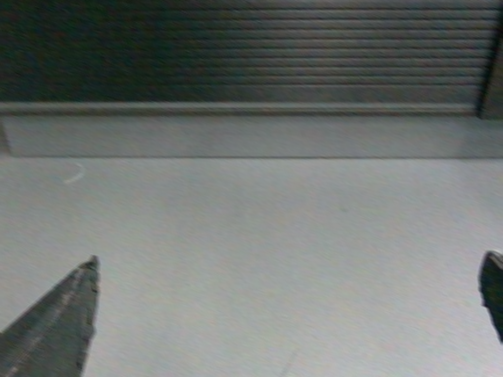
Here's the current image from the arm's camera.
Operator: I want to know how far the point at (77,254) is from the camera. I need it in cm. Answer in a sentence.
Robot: It's about 97.7 cm away.
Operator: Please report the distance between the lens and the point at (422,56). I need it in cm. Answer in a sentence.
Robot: That's 108.5 cm.
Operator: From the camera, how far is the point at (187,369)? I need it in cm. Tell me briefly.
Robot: Roughly 75.3 cm from the viewpoint.
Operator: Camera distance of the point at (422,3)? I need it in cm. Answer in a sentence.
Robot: I'd estimate 102.5 cm.
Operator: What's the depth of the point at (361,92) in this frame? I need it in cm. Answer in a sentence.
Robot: The point at (361,92) sits about 113.8 cm away.
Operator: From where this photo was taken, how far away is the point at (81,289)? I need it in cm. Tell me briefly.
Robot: About 9.0 cm.
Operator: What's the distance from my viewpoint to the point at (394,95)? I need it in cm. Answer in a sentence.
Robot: The camera is 113.9 cm from the point at (394,95).
